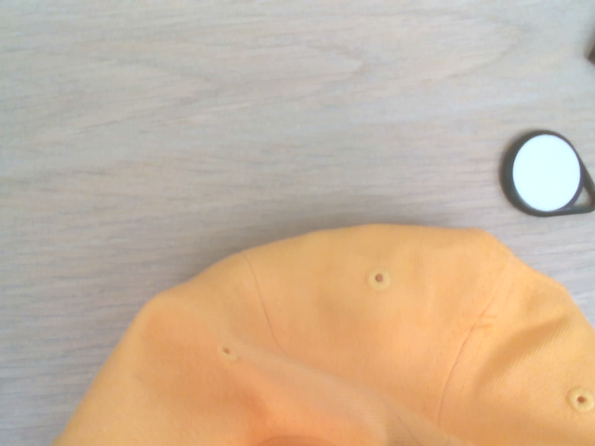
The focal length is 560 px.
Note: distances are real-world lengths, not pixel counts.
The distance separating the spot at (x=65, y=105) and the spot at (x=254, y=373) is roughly 12 cm.
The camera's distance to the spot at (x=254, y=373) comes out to 16 cm.
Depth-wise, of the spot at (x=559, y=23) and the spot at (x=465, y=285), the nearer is the spot at (x=465, y=285).
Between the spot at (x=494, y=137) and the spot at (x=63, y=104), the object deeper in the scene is the spot at (x=494, y=137).
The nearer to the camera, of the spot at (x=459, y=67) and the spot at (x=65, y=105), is the spot at (x=65, y=105).
